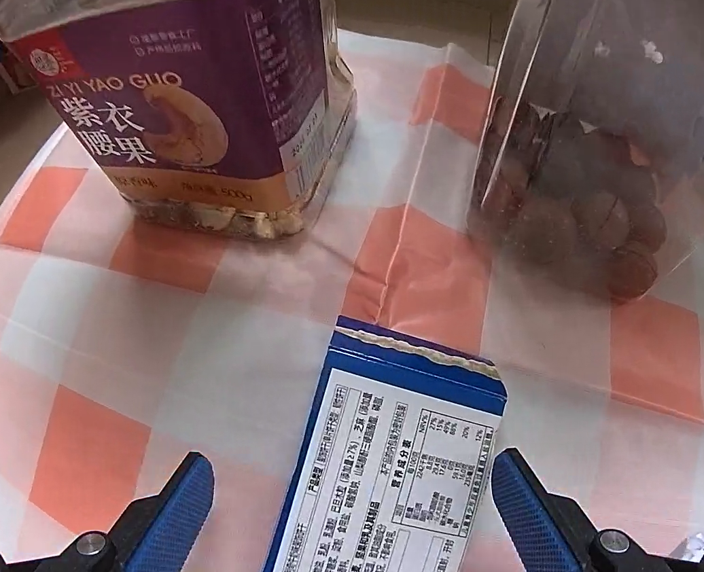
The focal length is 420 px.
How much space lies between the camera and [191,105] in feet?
0.34

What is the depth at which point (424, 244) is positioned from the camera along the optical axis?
16.5 cm

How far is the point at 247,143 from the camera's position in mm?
117

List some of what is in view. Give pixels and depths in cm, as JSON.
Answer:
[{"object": "cashew jar", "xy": [185, 82], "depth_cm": 9.4}, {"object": "checked tablecloth", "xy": [253, 306], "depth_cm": 15.8}]

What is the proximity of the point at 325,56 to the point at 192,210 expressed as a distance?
81mm

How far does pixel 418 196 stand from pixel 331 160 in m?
0.04

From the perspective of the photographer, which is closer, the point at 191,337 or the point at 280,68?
the point at 280,68

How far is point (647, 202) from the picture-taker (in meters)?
0.12

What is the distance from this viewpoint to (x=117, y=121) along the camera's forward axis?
113mm

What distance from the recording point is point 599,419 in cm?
13.2

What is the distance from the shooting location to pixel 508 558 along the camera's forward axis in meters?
0.11

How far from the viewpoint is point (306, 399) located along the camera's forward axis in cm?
14.1

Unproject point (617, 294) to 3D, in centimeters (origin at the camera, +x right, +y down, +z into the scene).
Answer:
(11.4, 0.0, 15.5)

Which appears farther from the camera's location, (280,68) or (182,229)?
(182,229)

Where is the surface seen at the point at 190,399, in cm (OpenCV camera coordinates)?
(-6.0, 4.0, 14.2)

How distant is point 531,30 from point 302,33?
6.3 centimetres

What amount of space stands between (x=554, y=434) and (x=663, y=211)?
0.306ft

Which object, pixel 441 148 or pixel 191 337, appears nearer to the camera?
pixel 191 337
